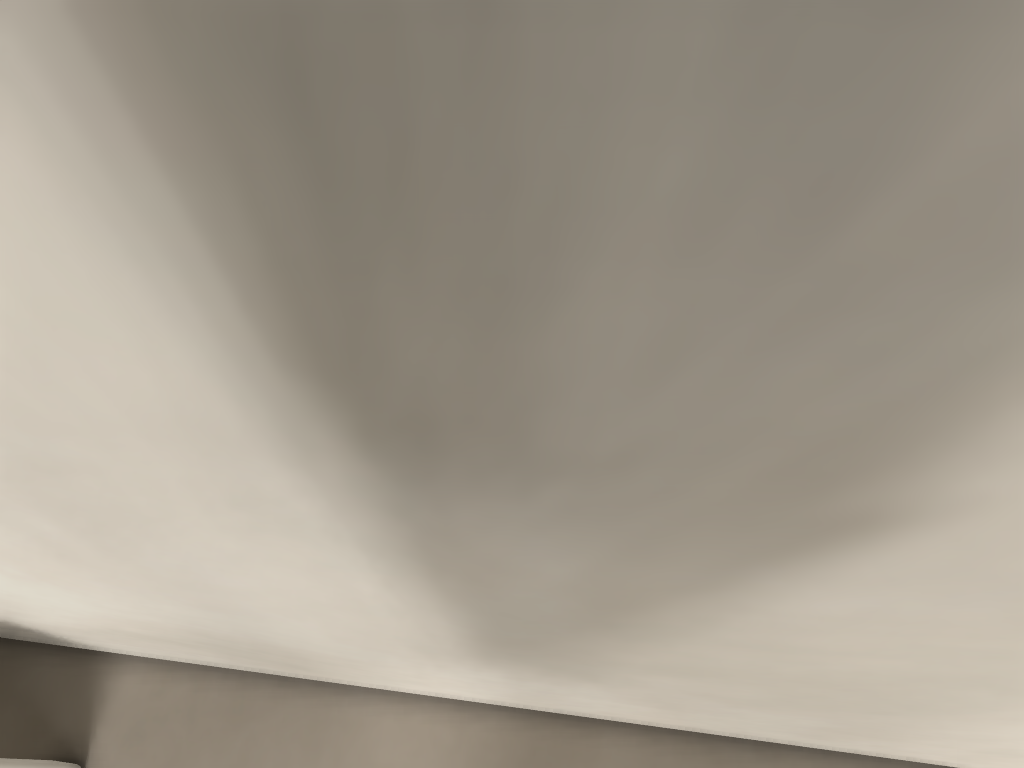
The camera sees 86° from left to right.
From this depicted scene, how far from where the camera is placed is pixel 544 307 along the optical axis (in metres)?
0.13

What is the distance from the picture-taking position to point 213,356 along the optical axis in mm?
164

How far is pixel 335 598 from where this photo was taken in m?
0.40

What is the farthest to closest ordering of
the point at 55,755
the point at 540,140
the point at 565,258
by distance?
the point at 55,755 > the point at 565,258 > the point at 540,140

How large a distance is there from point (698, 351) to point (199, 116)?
0.12 meters

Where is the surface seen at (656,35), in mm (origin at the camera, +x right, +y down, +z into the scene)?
(21, -52, 81)

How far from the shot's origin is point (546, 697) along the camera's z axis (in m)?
0.72

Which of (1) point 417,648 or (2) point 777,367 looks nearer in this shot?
(2) point 777,367

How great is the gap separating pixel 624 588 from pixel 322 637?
378 millimetres

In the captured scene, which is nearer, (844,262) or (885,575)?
(844,262)

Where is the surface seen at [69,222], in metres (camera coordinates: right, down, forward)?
(-0.102, -0.037, 0.126)

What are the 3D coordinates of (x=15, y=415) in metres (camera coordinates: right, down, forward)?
(-0.193, 0.012, 0.213)

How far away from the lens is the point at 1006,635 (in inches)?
11.35

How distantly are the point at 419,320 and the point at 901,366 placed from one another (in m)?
0.12

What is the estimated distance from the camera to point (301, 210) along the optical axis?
11.5 cm

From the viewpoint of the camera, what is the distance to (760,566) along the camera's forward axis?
0.25 m

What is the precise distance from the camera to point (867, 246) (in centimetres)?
10.6

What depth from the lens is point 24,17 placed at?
90 mm

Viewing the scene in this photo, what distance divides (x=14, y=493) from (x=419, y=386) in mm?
276

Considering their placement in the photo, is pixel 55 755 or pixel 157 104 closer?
pixel 157 104

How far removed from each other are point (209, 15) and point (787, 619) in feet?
1.18

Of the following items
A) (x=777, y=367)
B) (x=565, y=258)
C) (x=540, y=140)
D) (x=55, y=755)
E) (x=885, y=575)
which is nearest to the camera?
(x=540, y=140)

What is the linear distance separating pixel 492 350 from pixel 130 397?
0.14m
